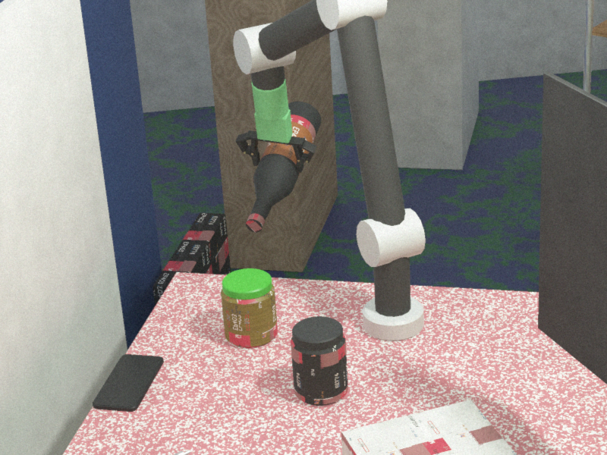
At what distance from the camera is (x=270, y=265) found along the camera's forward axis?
3.893 m

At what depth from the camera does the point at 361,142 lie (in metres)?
2.079

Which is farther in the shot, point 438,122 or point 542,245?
point 438,122

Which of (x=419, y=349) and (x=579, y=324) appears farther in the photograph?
(x=419, y=349)

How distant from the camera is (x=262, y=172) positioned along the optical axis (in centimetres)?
244.0

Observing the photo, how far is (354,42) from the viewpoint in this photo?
2.037 metres

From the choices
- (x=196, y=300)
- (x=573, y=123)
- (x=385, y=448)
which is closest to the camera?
(x=573, y=123)

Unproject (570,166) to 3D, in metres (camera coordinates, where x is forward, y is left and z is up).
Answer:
(1.712, -0.337, 0.077)

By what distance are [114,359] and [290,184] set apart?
451mm

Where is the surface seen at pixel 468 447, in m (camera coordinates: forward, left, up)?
(1.811, -0.220, -0.293)

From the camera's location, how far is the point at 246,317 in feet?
7.018

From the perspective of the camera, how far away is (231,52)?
11.882 feet

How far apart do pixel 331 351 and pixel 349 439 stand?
0.169 meters

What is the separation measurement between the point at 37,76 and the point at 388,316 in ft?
2.182

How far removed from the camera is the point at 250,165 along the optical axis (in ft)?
12.345

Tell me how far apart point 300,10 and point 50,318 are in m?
0.632

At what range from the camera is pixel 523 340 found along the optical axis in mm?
2145
